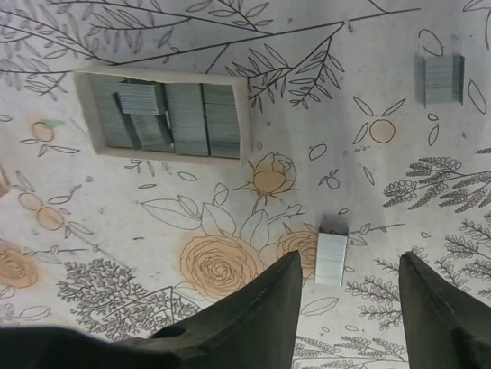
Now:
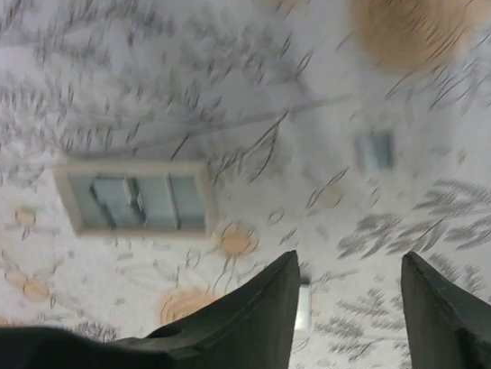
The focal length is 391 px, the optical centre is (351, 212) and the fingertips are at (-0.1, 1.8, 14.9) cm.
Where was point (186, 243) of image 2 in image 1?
[216, 174]
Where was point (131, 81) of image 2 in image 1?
out of view
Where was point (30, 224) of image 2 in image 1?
[47, 138]
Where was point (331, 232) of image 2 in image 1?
[380, 174]
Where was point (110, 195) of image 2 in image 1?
[135, 105]
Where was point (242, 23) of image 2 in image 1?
out of view
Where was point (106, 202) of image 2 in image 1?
[131, 114]
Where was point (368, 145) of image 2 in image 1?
[433, 71]
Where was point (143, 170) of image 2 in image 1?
[175, 77]
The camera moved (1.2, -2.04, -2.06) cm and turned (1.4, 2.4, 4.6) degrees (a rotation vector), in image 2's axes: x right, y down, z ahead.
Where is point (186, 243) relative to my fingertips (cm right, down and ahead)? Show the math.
Match in image 1: (216, 174)
Lens distortion: small
Corrected for the turn = (216, 174) rotated by (-1.4, -2.4, -4.6) degrees = (195, 195)
Parallax in y = 195 - 243 = -48 px
Pixels from centre = 195 - 212 = -17 px
Depth = (focal length * move down - pixels from centre * move ahead) / parallax = (391 * (-2.04) - (-17) * (-2.06)) / (-48) = (-797.64 - 35.02) / (-48) = -832.66 / (-48) = 17.3 cm
Right of the camera = (x - centre x) * depth / focal length = (186 - 351) * 17.3 / 391 = -7.3 cm
Down from the camera = (y - centre y) * depth / focal length = (243 - 212) * 17.3 / 391 = 1.4 cm
From the fingertips = (right, down, depth) - fingertips = (-7.3, 1.4, 17.3) - (-0.1, 1.8, 14.9) = (-7.2, -0.4, 2.4) cm
Between the fingers? no
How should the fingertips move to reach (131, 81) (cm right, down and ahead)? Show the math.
Match in image 1: out of view, so can't triangulate
Depth: about 14.1 cm
Right of the camera = (x - centre x) * depth / focal length = (131 - 351) * 14.1 / 391 = -7.9 cm
Down from the camera = (y - centre y) * depth / focal length = (81 - 212) * 14.1 / 391 = -4.7 cm
From the fingertips = (right, down, depth) - fingertips = (-7.9, -4.7, 14.1) - (-0.1, 1.8, 14.9) = (-7.8, -6.5, -0.8) cm
Between the fingers? no
